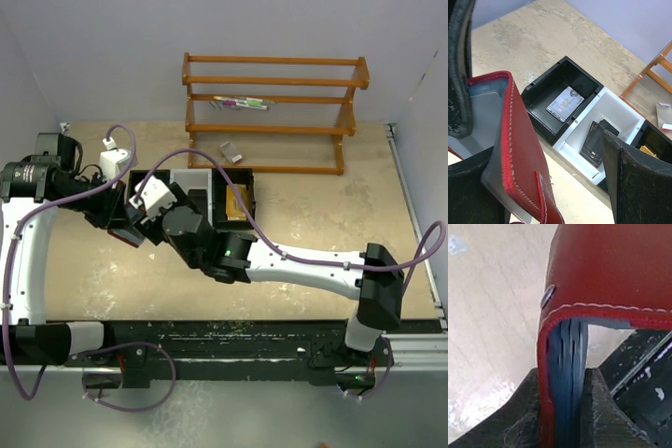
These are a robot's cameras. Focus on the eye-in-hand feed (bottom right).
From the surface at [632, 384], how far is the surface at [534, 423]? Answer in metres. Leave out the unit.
0.363
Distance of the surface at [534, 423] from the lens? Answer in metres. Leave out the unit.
0.099
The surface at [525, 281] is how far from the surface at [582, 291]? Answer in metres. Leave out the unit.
0.304
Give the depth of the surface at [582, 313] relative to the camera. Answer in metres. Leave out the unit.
0.095
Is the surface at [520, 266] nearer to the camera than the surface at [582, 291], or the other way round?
surface at [582, 291]
